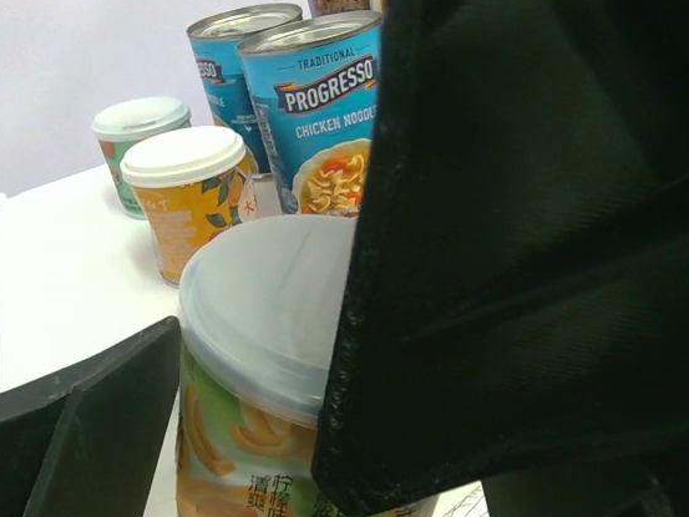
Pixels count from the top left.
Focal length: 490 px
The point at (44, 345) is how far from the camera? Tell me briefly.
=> Close to 0.236 m.
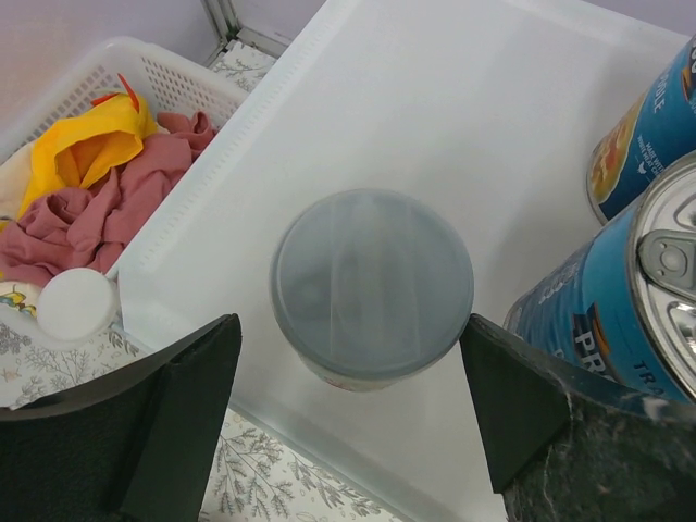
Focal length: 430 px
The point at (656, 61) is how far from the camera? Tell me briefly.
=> Close to 0.244 m.
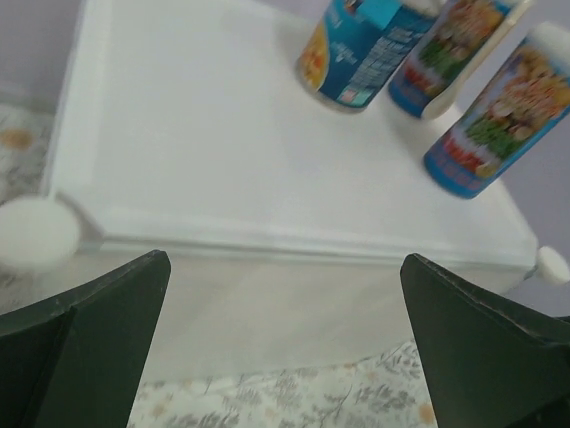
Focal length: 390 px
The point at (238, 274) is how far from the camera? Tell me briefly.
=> Close to 0.244 m.
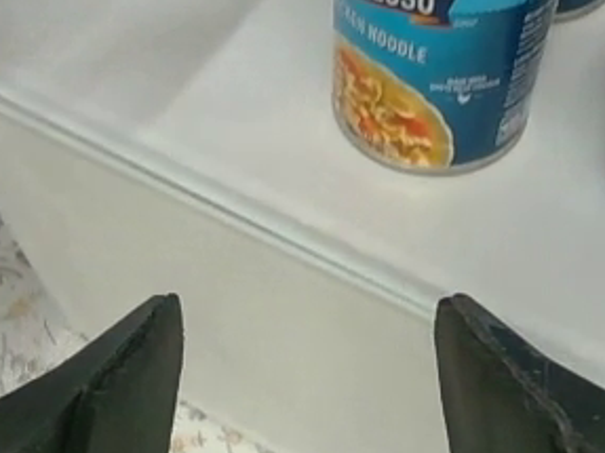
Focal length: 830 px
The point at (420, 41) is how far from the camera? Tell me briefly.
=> Close to 0.281 m.
